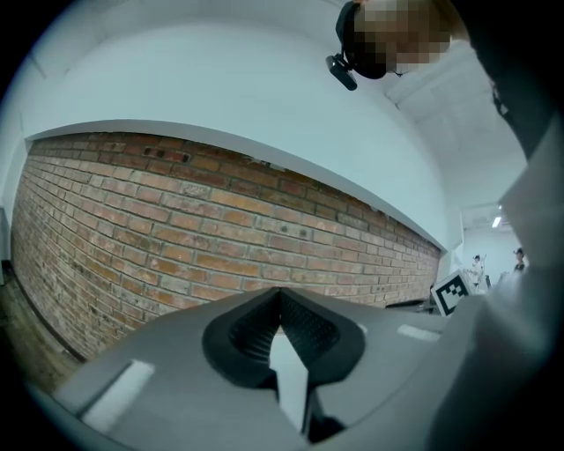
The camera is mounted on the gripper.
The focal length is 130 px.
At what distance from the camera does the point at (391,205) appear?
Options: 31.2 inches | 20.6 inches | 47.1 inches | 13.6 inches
20.6 inches
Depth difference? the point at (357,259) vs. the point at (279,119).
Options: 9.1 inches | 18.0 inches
9.1 inches
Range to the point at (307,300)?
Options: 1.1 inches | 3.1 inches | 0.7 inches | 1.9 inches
3.1 inches
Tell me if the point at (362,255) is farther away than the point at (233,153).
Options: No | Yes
Yes
